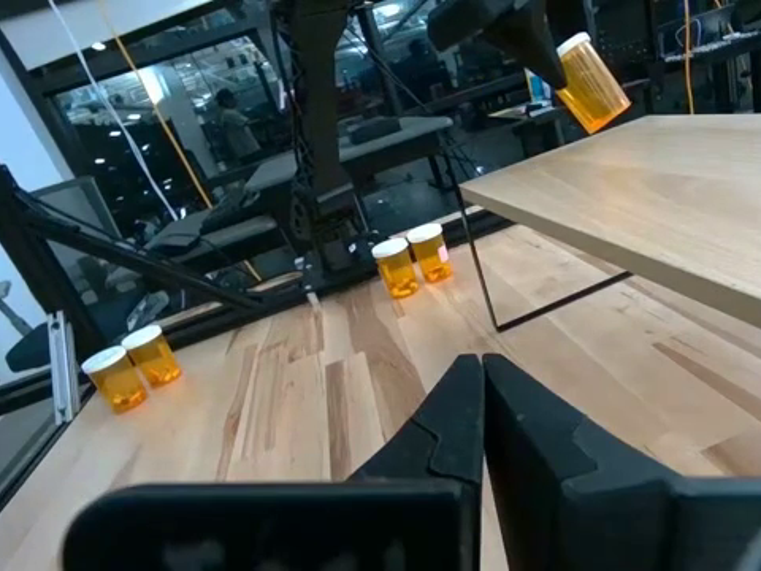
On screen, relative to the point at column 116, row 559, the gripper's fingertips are higher.
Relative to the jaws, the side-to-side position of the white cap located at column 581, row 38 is 9.9 cm to the right.
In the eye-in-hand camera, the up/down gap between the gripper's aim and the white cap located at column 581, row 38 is 9.5 cm up.
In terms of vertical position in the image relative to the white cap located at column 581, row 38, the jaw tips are further down.
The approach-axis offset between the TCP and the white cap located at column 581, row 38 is 34.2 cm.
